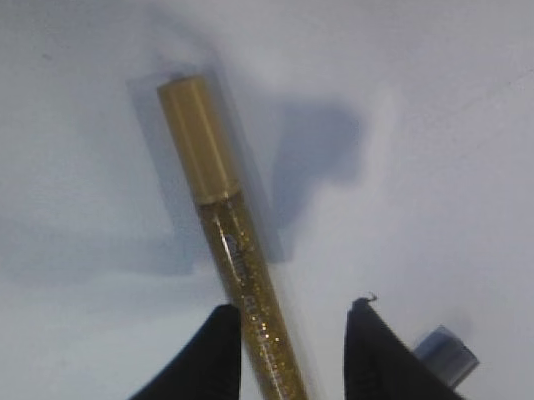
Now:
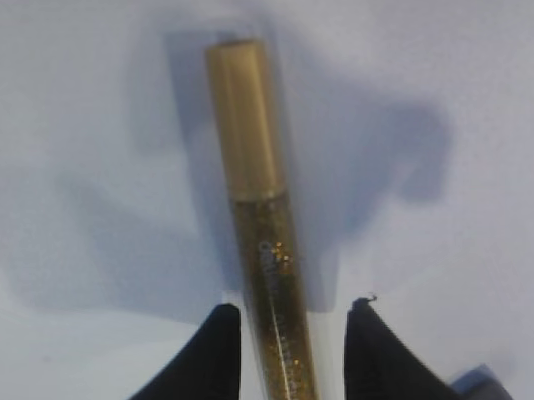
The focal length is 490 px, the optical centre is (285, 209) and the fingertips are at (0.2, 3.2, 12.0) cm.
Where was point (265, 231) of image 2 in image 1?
[226, 226]
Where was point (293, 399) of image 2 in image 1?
[274, 370]
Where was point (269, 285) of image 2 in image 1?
[236, 271]
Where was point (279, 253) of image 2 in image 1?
[241, 243]
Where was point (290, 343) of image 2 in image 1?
[263, 319]
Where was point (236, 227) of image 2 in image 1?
[203, 226]
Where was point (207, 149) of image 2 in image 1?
[171, 167]
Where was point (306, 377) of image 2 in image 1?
[283, 349]
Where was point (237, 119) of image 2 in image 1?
[189, 138]
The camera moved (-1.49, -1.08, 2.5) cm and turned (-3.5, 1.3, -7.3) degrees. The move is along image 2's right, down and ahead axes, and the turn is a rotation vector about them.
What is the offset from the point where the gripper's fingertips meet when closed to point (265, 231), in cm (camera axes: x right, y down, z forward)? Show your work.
Match in image 1: (226, 226)
Lens distortion: small
Without the rotation = (226, 226) rotated by (3.5, -1.3, 7.3) degrees = (215, 188)
Disparity in x = 215 - 265 = -50 px
Pixels from centre = 215 - 285 = -70 px
Depth = (focal length × move right - pixels from centre × move ahead) / disparity = (490 × (-1.49) - (-70) × 2.5) / (-50) = (-730.1 - (-175)) / (-50) = -555.1 / (-50) = 11.1 cm
Right of the camera = (x - centre x) × depth / focal length = (265 - 285) × 11.1 / 490 = -0.5 cm
Down from the camera = (y - centre y) × depth / focal length = (231 - 209) × 11.1 / 490 = 0.5 cm
Offset = (right, down, depth) - fingertips = (-0.5, 0.5, 11.1) - (0.2, 3.2, 12.0) = (-0.7, -2.7, -0.9) cm
Would the fingertips close on that exact spot? no
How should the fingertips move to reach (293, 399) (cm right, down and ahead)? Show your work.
Match in image 1: (274, 370)
Lens distortion: small
Without the rotation = (274, 370) rotated by (3.5, -1.3, 7.3) degrees = (245, 334)
Disparity in y = 334 - 399 = -65 px
Pixels from centre = 334 - 209 = 125 px
Depth = (focal length × move down - pixels from centre × move ahead) / disparity = (490 × (-1.08) - 125 × 2.5) / (-65) = (-529.2 - 312.5) / (-65) = -841.7 / (-65) = 12.9 cm
Right of the camera = (x - centre x) × depth / focal length = (293 - 285) × 12.9 / 490 = 0.2 cm
Down from the camera = (y - centre y) × depth / focal length = (399 - 209) × 12.9 / 490 = 5.0 cm
Offset = (right, down, depth) - fingertips = (0.2, 5.0, 12.9) - (0.2, 3.2, 12.0) = (0.0, 1.8, 0.9) cm
Would the fingertips close on that exact spot? no
